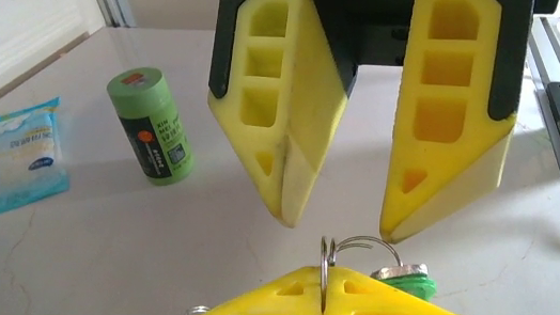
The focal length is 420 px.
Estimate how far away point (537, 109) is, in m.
0.470
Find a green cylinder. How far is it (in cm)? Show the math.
Pixel: (152, 127)
Edges: (129, 69), (176, 181)
Apparent size = √((176 - 129)² + (181 - 69)²) = 121 px
Physical size ≈ 11.5 cm
Depth = focal length × physical size / apparent size = 420 × 11.5 / 121 = 39.9 cm
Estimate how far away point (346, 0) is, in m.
0.140
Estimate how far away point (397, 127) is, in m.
0.097
